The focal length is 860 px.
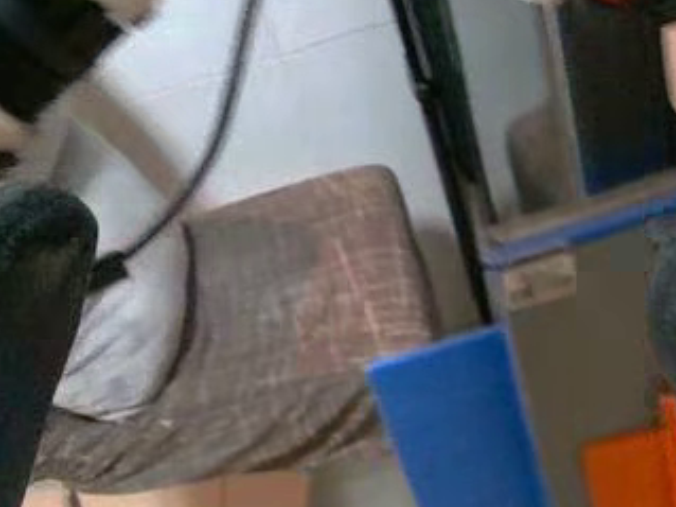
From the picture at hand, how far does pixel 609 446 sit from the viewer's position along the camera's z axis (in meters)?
0.474

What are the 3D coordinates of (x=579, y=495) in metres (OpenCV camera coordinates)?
(0.134, 0.133, 0.501)

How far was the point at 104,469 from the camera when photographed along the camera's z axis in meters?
0.860

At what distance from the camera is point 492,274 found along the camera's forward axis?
41.0 cm

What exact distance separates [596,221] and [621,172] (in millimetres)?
119

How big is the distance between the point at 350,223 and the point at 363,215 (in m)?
0.017

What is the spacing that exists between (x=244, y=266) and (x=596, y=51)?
568 millimetres

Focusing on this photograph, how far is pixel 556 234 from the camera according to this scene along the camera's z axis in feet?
1.317

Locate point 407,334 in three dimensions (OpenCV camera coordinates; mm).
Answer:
(64, 74, 821)

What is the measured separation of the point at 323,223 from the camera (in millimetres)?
972

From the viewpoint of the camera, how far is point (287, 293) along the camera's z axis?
0.908 metres

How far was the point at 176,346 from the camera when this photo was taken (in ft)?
2.889

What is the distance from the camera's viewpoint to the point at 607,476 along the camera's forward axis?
19.23 inches

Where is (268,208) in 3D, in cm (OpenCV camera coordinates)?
(-8.5, -5.4, 103.4)

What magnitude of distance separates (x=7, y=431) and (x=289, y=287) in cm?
83.6

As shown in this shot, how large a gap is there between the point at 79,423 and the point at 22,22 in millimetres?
701

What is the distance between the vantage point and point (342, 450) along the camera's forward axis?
84.9 centimetres
